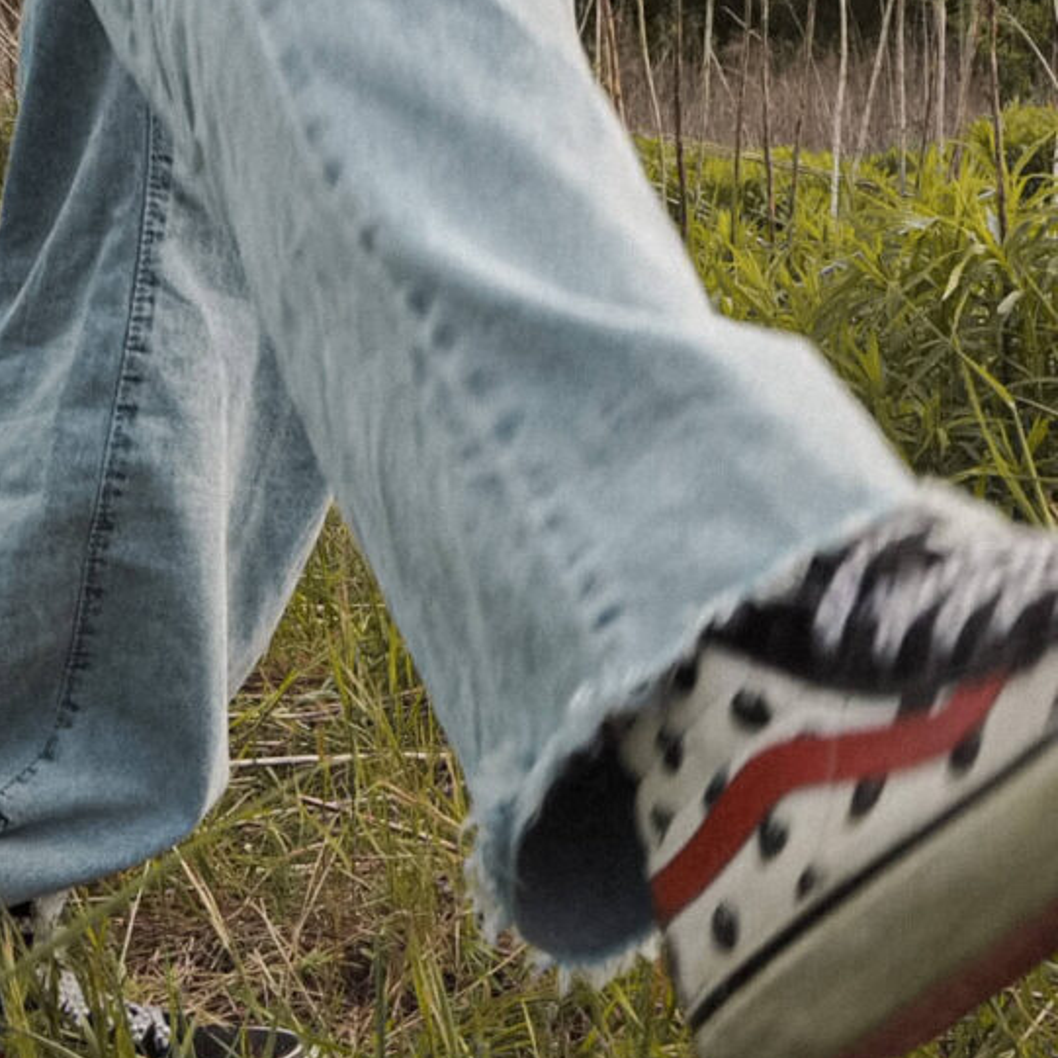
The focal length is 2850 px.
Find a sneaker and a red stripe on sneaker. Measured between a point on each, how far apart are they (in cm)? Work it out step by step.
Sneaker: pixel (73, 1004), depth ≈ 147.2 cm
Red stripe on sneaker: pixel (812, 771), depth ≈ 96.0 cm
Gap in the image plane ≈ 34.2 cm
Depth gap = 147.2 - 96.0 = 51.2 cm
Straight-line distance = sqrt(gap in the image plane^2 + depth gap^2) = sqrt(34.2^2 + 51.2^2) = 61.6 cm
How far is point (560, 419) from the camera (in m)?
0.990
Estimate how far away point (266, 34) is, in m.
1.047
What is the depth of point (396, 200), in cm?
101.8
